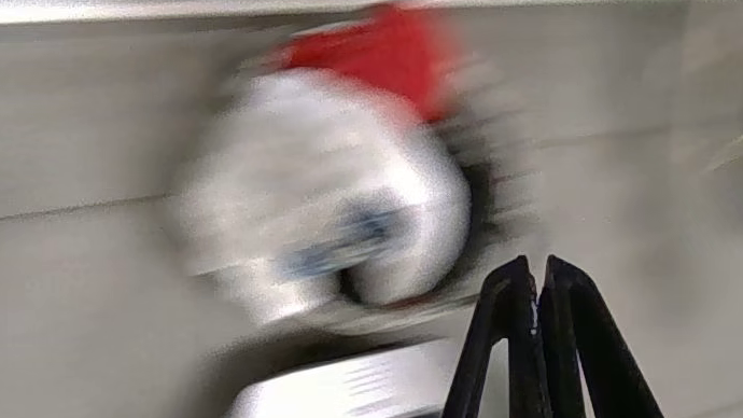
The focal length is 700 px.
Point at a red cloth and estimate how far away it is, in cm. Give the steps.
Position in the image: (389, 51)
Edge pixels: (364, 82), (393, 3)
Span in pixels = √((393 - 364)² + (82 - 3)²) = 84 px
True span ≈ 9.7 cm
Depth = focal length · true span / span in pixels = 700 · 9.7 / 84 = 80.8 cm
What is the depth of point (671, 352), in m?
1.488
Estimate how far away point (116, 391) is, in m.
1.090
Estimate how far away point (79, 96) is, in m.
1.041
